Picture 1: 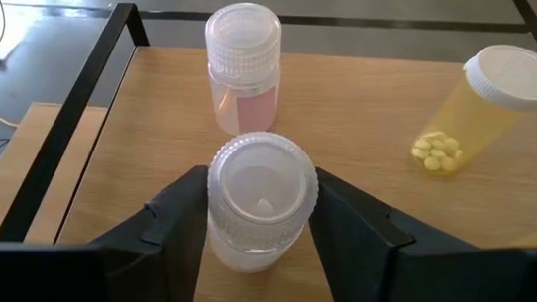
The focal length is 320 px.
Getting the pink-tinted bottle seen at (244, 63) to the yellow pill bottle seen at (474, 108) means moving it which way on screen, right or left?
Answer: right
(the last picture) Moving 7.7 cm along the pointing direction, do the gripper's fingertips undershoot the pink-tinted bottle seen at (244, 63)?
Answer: No
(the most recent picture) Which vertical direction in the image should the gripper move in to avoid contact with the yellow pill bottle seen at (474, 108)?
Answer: down
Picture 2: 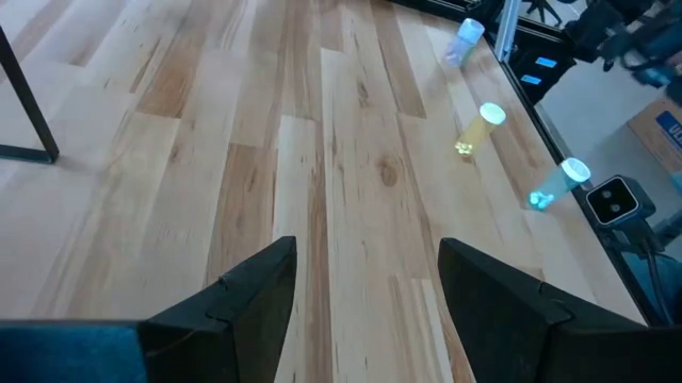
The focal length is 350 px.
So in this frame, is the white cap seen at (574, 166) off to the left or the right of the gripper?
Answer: right
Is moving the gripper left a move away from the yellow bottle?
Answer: Yes
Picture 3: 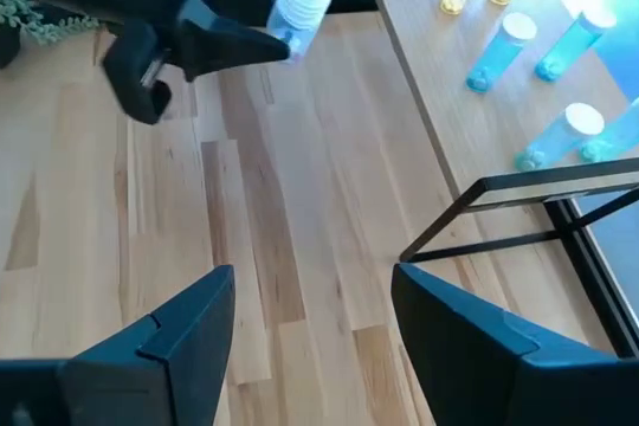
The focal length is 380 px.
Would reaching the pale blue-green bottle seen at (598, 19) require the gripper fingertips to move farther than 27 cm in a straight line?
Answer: Yes
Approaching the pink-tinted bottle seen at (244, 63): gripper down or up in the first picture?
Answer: up
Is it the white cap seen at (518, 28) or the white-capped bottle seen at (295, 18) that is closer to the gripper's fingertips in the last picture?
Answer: white-capped bottle
